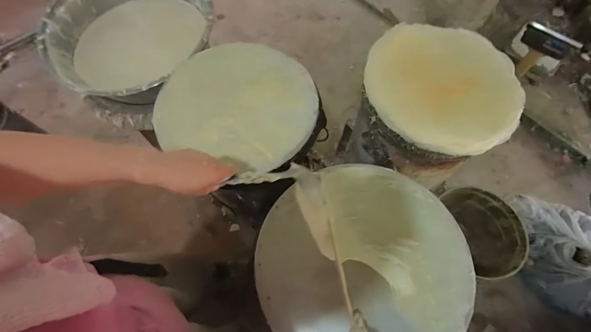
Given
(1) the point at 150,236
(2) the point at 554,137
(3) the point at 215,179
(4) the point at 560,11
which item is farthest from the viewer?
(4) the point at 560,11

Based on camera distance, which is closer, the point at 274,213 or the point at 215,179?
the point at 215,179

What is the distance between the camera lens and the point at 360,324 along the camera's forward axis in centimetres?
46.8

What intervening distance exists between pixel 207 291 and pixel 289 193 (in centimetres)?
74.6

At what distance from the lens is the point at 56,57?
951 millimetres

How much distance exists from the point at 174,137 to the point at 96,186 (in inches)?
41.56

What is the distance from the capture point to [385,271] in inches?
20.54

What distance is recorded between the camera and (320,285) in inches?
21.04

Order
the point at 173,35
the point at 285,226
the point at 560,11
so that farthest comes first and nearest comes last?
the point at 560,11 → the point at 173,35 → the point at 285,226

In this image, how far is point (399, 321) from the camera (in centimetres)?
48.9

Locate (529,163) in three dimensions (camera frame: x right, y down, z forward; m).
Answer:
(1.174, -0.010, 1.462)

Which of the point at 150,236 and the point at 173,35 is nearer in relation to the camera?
the point at 173,35

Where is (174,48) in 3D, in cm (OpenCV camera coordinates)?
(-44.1, -43.1, 106.8)

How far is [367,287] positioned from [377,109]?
1.372ft

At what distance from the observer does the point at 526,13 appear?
1.829m

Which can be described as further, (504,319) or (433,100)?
(504,319)

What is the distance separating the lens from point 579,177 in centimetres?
136.0

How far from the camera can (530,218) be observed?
1289 mm

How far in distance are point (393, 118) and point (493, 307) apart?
39.21 inches

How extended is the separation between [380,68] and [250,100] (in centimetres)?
33.7

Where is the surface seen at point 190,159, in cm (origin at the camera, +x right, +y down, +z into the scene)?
(-15.9, -0.9, 44.2)

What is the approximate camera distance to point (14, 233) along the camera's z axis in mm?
212

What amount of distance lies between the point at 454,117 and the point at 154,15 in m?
1.081
